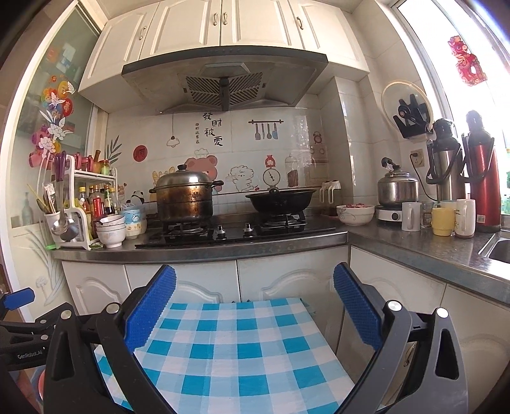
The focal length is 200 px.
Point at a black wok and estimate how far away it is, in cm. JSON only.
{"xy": [287, 202], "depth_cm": 77.7}
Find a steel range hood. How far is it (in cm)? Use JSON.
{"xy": [218, 78], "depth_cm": 72.9}
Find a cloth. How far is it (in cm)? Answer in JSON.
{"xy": [245, 357], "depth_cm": 35.6}
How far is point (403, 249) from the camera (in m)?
0.377
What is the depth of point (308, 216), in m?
1.096
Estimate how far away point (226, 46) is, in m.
0.568
